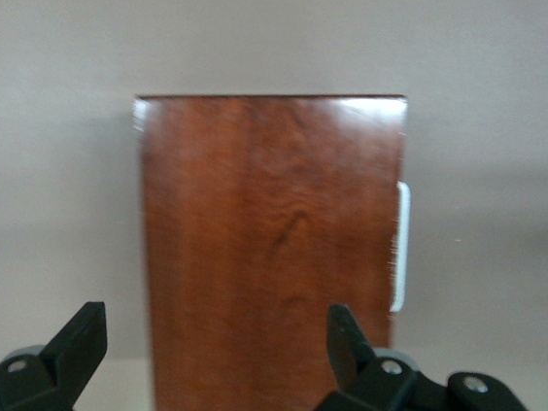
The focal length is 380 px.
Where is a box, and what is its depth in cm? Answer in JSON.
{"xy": [266, 236], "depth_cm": 37.5}
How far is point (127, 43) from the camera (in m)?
0.544
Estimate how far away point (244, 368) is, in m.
0.395
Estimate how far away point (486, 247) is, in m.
0.622
